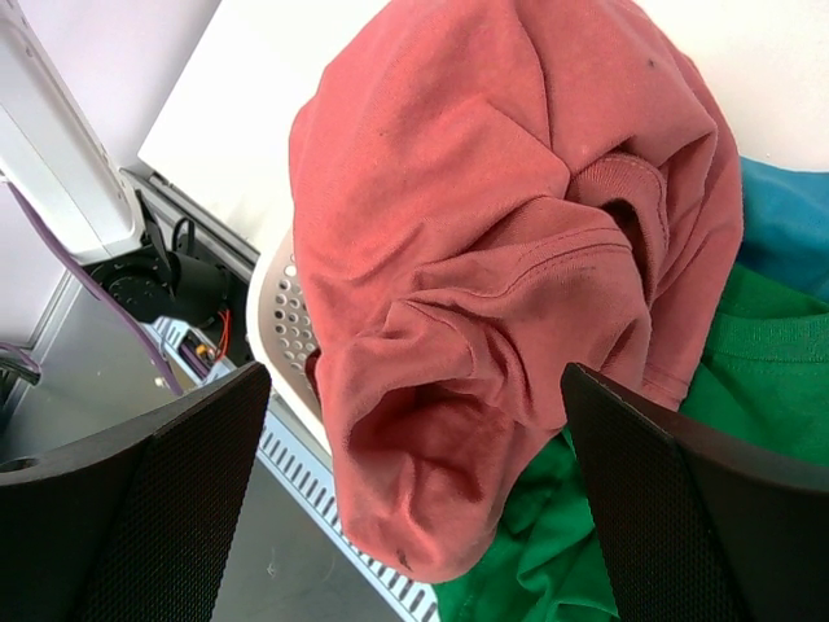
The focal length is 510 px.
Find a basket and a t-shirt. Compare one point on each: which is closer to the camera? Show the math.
Basket: at (288, 324), depth ~ 39.0 cm
T-shirt: at (492, 233), depth ~ 18.5 cm
Depths: 18.5 < 39.0
Closer to the camera: t-shirt
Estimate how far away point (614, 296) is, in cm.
15.3
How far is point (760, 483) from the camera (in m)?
0.064
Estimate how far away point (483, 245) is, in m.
0.188
